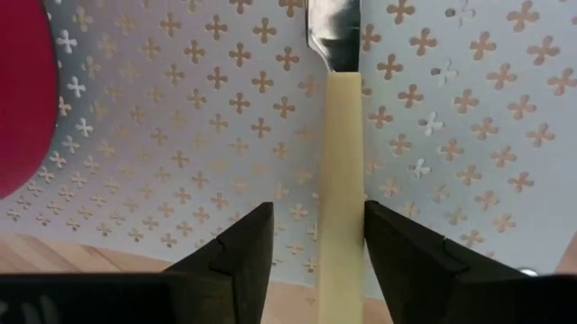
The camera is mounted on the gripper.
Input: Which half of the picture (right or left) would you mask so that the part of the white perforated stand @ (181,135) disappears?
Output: Left
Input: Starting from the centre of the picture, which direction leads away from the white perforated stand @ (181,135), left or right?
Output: Right
